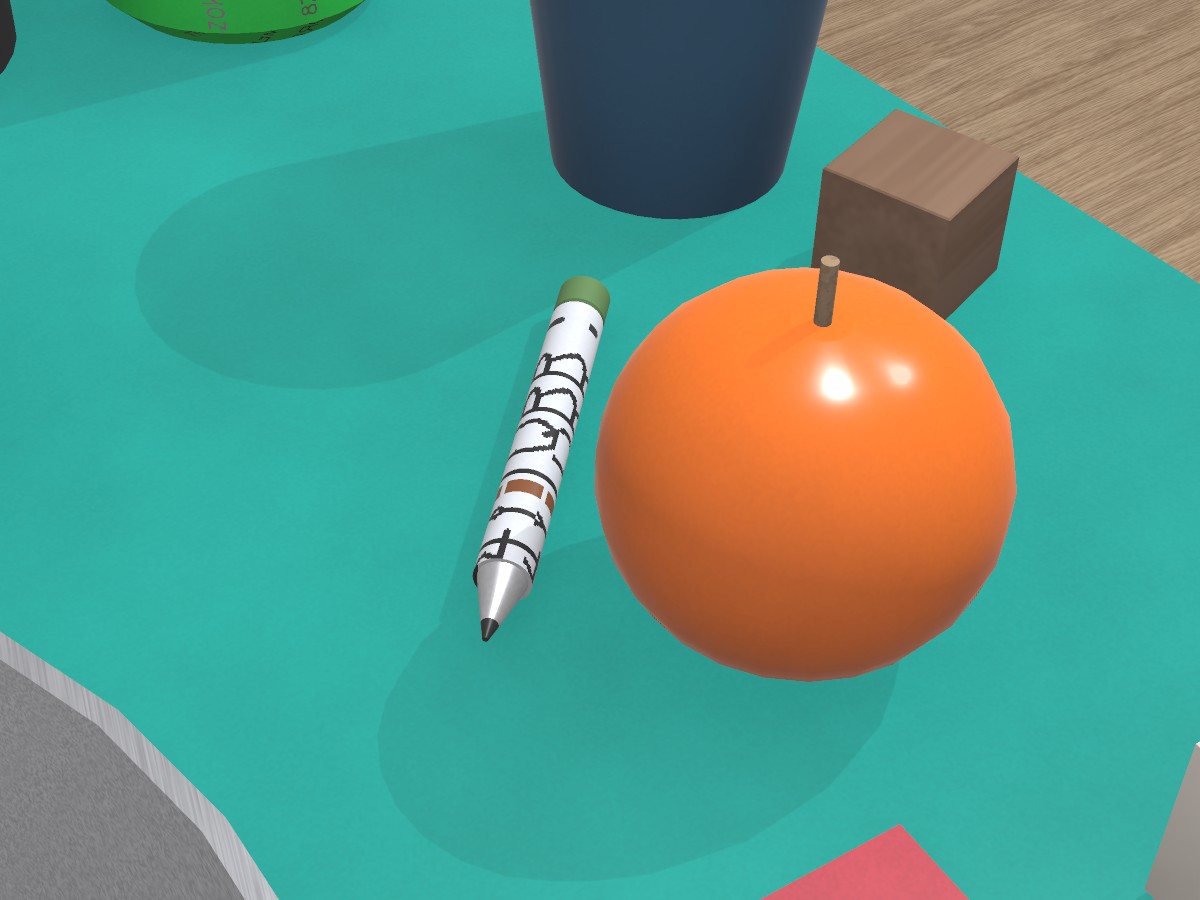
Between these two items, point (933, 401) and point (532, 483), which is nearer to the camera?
point (933, 401)

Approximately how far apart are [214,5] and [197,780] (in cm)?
19.8

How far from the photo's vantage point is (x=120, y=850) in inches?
8.66

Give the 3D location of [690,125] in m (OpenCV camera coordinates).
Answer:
(0.017, -0.060, 0.361)

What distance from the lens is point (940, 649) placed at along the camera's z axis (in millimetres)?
295

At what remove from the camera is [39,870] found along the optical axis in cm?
22.9

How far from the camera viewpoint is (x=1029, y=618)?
0.301 meters

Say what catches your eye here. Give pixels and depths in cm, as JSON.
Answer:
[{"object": "pen", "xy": [539, 452], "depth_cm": 31.3}]

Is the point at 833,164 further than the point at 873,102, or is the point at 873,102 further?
the point at 873,102

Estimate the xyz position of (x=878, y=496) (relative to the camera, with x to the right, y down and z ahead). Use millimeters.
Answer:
(36, 6, 253)

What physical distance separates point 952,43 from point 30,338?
78.29 inches

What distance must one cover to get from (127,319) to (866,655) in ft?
0.513

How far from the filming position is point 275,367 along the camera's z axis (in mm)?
341

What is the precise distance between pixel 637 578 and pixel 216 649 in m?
0.067

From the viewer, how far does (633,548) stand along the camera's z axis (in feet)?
0.883

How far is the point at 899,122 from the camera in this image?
14.11 inches

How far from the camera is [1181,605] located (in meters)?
0.304

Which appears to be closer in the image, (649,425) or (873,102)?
(649,425)
